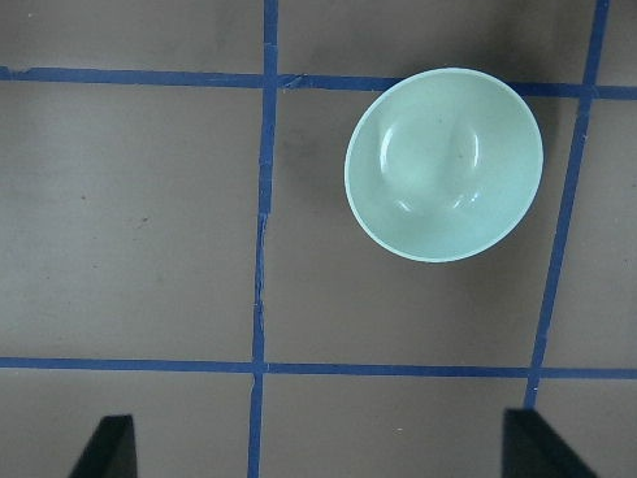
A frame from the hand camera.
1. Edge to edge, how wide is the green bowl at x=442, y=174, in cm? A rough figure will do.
13
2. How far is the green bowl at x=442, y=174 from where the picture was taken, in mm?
463
